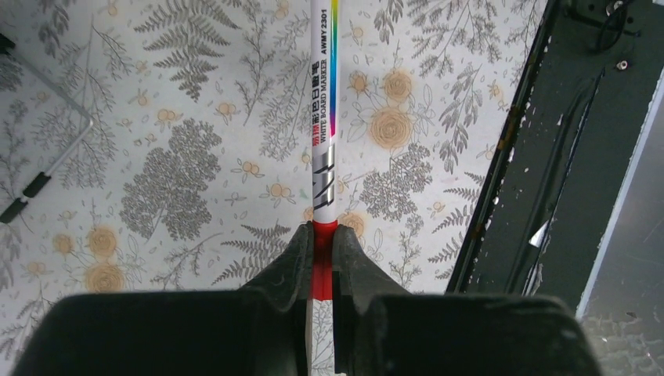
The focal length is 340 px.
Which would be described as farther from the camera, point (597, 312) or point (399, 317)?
point (597, 312)

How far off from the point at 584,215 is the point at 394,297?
0.398 metres

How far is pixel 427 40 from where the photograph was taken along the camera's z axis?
328 mm

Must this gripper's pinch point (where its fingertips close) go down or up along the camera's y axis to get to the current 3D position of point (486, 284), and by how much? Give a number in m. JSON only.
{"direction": "down", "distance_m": 0.078}

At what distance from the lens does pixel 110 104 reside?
325mm

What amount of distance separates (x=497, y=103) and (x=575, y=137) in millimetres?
88

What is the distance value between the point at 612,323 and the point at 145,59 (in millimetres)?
547

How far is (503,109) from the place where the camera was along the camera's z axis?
335 mm

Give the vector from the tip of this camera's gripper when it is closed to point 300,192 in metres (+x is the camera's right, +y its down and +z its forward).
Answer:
(-0.031, -0.018, 0.187)

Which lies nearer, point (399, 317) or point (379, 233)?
point (399, 317)

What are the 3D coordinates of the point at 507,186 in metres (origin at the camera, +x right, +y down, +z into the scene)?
(0.176, -0.005, 0.340)

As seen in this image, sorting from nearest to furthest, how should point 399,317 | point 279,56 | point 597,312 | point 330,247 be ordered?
point 399,317 < point 330,247 < point 279,56 < point 597,312

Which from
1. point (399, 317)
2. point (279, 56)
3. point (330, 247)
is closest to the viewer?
point (399, 317)

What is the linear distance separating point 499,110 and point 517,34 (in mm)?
76

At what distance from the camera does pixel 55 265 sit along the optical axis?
0.335m

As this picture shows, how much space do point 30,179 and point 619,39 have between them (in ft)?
1.962

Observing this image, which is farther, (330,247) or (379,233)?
(379,233)

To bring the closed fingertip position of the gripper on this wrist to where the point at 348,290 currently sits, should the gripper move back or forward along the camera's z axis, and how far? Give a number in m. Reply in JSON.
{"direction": "back", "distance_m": 0.073}

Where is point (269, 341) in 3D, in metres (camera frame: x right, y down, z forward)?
(-0.008, 0.019, 0.043)

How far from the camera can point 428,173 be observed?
338 millimetres

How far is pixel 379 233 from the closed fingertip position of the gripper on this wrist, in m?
0.199

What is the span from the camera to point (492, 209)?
34.2 cm

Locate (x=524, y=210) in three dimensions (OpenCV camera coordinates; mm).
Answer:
(195, 19, 342)

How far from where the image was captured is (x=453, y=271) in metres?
0.346

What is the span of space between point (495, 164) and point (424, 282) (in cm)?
14.0

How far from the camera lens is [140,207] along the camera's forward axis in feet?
1.092

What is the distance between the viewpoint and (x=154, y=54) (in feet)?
1.058
